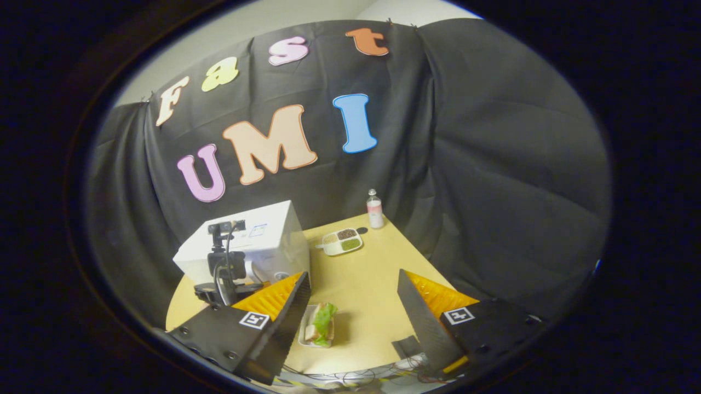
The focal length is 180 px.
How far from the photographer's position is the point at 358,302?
41.7 centimetres

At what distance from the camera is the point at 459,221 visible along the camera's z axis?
80.5 cm

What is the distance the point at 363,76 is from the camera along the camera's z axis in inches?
24.08

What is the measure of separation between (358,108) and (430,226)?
33.07 inches

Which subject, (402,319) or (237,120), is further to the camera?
(237,120)

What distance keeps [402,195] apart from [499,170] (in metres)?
0.540

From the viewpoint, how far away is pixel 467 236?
75.5 centimetres

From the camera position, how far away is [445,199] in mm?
871

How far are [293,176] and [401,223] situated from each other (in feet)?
2.187

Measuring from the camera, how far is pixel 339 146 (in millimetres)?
739

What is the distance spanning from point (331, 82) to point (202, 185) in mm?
825

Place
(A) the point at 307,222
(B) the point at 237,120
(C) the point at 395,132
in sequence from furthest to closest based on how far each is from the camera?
(A) the point at 307,222 → (C) the point at 395,132 → (B) the point at 237,120

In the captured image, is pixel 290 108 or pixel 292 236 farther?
pixel 290 108

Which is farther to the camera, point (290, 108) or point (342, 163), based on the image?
point (342, 163)

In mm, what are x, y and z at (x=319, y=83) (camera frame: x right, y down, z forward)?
(-137, -576, 589)

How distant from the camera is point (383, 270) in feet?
1.703

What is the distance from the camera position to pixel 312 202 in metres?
0.818

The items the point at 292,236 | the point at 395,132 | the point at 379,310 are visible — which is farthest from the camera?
the point at 395,132

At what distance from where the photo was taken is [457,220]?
2.684 feet

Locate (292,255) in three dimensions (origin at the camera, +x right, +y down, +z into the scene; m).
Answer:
(-0.156, 0.164, 0.437)

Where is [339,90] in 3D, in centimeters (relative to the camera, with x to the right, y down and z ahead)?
(-5.0, -55.1, 62.1)

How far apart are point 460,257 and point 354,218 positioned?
0.680 metres

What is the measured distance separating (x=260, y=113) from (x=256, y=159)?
9.18 inches
